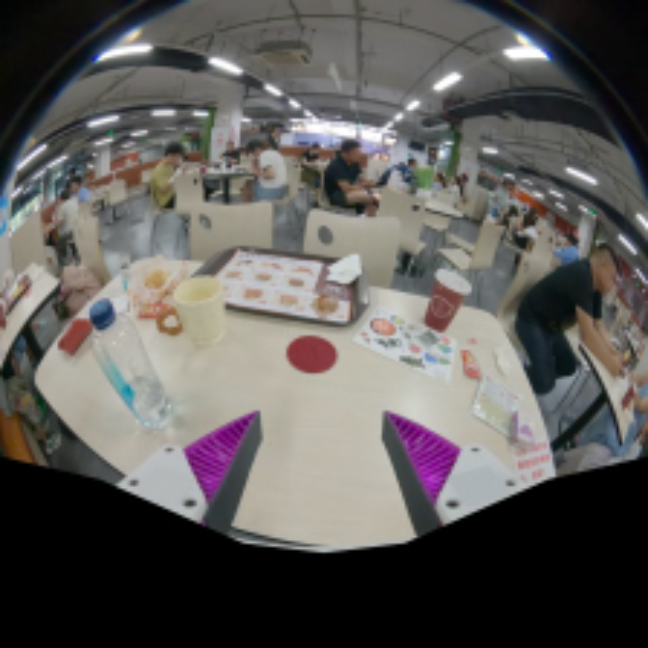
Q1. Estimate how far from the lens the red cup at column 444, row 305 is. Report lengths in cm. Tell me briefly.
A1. That's 50.2 cm.

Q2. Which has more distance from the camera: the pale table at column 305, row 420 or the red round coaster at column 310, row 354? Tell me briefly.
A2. It would be the red round coaster.

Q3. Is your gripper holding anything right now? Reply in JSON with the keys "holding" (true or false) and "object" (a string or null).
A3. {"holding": false, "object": null}

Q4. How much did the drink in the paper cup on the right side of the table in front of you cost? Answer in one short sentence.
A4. I can't tell what the drink cost from this photo.

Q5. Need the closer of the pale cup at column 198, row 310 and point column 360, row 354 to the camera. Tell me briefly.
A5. That's the pale cup at column 198, row 310.

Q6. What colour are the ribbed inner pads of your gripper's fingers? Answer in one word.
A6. Purple

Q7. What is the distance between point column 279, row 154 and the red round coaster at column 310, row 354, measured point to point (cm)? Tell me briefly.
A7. Roughly 257.4 cm.

